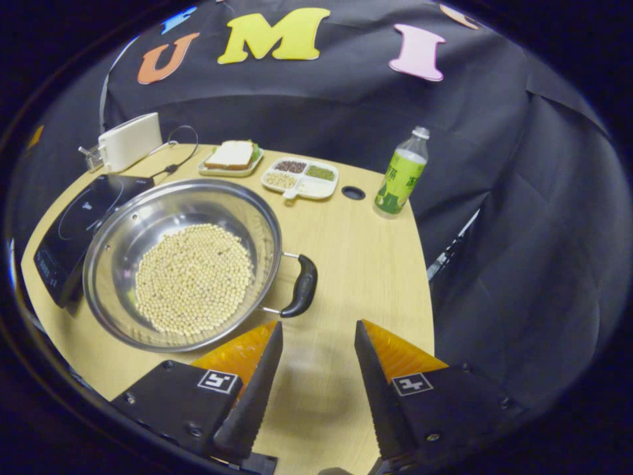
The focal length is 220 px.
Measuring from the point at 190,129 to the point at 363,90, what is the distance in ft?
2.03

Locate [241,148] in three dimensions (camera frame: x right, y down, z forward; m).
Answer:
(-0.199, -0.267, 0.491)

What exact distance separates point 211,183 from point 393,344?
13.00 inches

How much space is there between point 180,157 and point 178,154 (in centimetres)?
4.0

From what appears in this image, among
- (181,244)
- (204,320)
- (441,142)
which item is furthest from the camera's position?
(441,142)

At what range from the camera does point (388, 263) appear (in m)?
0.33

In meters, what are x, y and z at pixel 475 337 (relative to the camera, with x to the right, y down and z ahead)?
(0.561, 0.395, 0.512)

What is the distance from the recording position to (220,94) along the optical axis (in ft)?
1.71

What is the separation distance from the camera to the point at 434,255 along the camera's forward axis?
942mm

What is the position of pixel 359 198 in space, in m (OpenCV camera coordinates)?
(0.095, -0.097, 0.457)

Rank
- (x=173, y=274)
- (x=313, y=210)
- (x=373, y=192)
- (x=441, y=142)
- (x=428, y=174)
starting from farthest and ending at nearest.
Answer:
1. (x=428, y=174)
2. (x=441, y=142)
3. (x=373, y=192)
4. (x=313, y=210)
5. (x=173, y=274)

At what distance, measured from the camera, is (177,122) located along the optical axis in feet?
1.94

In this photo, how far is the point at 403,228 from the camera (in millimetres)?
405

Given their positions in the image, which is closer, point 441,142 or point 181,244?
point 181,244

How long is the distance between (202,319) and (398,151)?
1.359ft

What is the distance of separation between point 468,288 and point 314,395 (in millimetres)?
759

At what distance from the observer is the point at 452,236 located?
0.83m

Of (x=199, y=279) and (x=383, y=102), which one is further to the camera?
(x=383, y=102)

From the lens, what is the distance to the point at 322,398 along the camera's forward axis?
0.17 m

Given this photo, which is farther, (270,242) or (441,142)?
(441,142)

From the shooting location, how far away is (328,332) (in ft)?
0.77

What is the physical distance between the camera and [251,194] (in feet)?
0.93

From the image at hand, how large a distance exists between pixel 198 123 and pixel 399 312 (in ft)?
2.95
